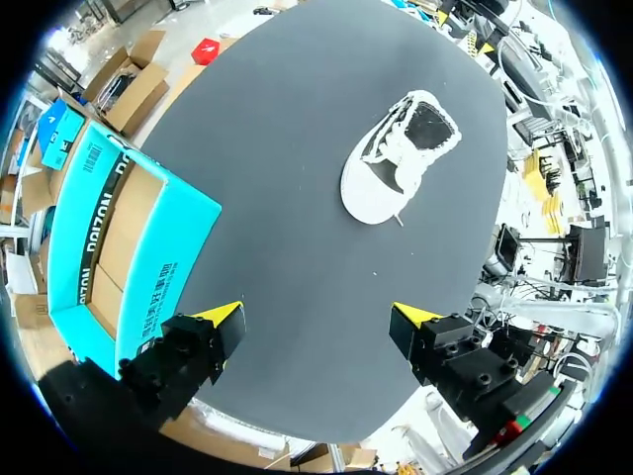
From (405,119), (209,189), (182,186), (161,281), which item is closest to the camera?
(182,186)

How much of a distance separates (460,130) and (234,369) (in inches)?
24.73

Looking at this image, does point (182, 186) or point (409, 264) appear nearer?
point (182, 186)

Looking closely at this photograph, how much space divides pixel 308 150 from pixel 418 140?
158 mm

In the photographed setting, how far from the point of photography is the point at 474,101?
0.347m

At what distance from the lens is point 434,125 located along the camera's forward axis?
210 millimetres

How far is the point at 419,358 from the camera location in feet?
0.239

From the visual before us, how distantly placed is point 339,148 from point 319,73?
165 millimetres

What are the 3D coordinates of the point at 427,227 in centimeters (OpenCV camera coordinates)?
(18.0, -0.9, 31.3)

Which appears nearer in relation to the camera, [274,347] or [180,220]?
[180,220]

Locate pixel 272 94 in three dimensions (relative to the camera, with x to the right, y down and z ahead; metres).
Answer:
(-0.077, -0.232, 0.290)

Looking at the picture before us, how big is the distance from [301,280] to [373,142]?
212 mm

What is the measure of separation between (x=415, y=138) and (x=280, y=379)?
0.406 meters

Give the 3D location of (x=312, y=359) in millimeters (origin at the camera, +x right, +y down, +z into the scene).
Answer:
(-10, 198, 284)

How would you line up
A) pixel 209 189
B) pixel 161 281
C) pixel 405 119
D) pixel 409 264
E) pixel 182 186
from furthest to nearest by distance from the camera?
pixel 409 264 > pixel 209 189 > pixel 405 119 > pixel 161 281 > pixel 182 186

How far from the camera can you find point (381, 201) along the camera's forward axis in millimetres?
258

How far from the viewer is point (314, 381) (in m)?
0.283

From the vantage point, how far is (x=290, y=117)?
0.958ft

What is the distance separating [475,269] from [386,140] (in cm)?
31.0

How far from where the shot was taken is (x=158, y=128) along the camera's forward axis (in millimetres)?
265

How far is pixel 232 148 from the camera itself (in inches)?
11.05

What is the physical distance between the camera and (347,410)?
0.288 m

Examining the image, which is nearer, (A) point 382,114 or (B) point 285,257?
(B) point 285,257
